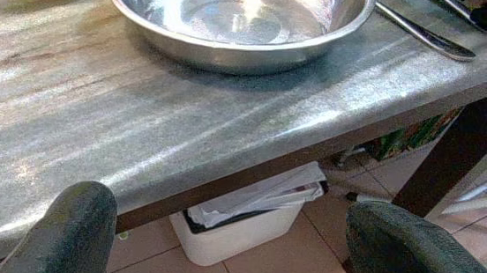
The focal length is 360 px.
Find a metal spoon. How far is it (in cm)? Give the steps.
Position in the image: (438, 43)
Edges: (379, 11), (470, 59)
Size in pixels = √((470 - 379)² + (59 - 11)²) = 103 px
Physical size ≈ 7.1 cm
Distance from the camera = focal length × physical size / size in pixels = 360 × 7.1 / 103 = 24.8 cm
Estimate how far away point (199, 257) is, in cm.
83.2
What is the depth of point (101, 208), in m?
0.088
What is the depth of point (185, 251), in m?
0.856
